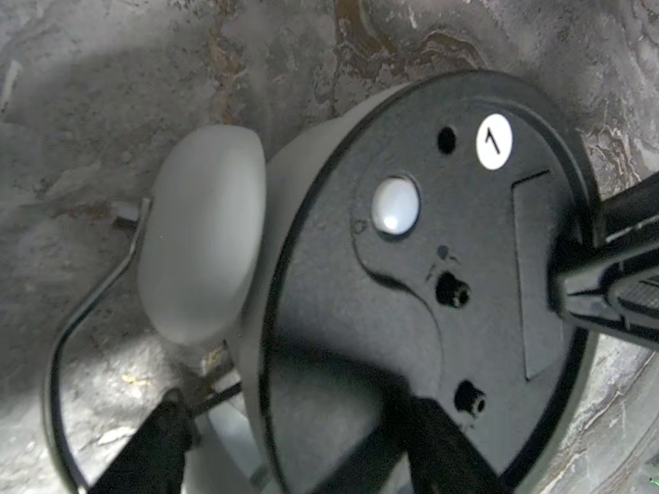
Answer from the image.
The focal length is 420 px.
> Robot, how far forward along the gripper's pointing direction is the thin metal rod at (73, 479) from your fingertips?
0.6 centimeters or so.
> State whether the thin metal rod at (73, 479) appears left or right of the gripper.
I'd say left.
> Based on the wrist camera, what up or down move of the end effector aligns it with the thin metal rod at (73, 479)?
2.9 centimeters down in the tool frame.
